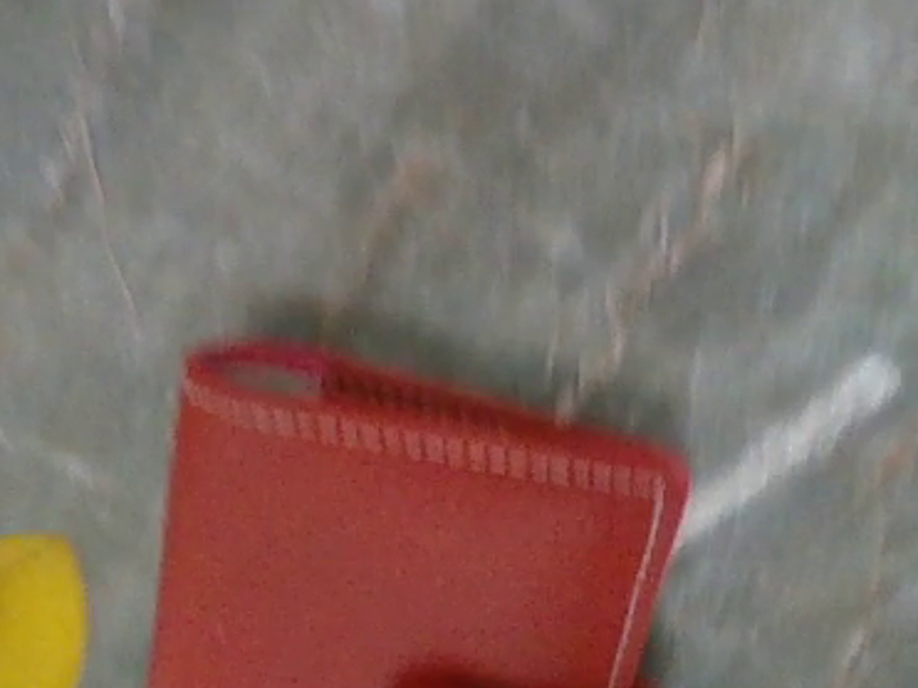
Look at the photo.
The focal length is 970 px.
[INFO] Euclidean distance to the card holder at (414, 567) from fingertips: 5.5 cm
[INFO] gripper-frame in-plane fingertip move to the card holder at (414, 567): left 2.2 cm, down 3.5 cm
